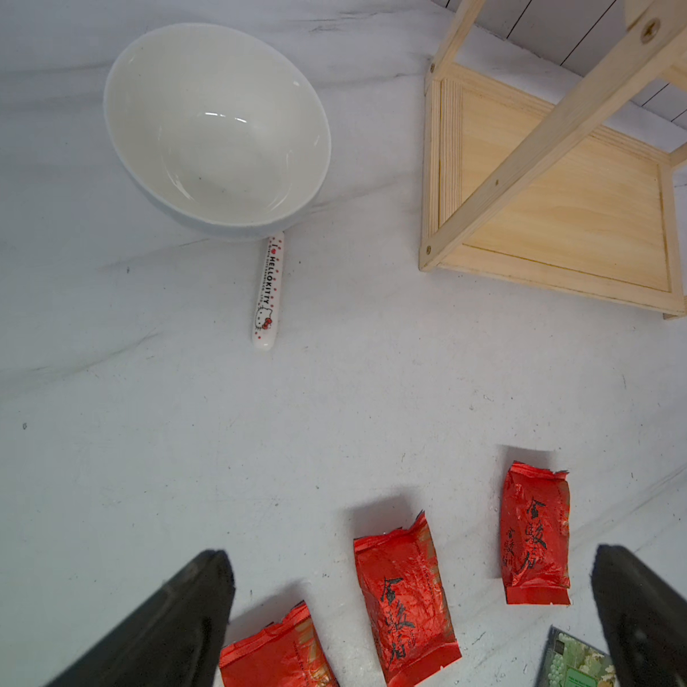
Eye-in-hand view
**To point my fingers straight at the white bowl at column 216, row 127, up or down in my image?**
Up

**How much left-right adjustment before the fingers are lined up with the white bowl at column 216, row 127?**
Left 5.0 in

**How long is a straight line from the fingertips to the white Hello Kitty stick at column 268, row 291?**
8.4 in

**What's the remaining forward stroke to the white bowl at column 216, row 127?**
9.4 in

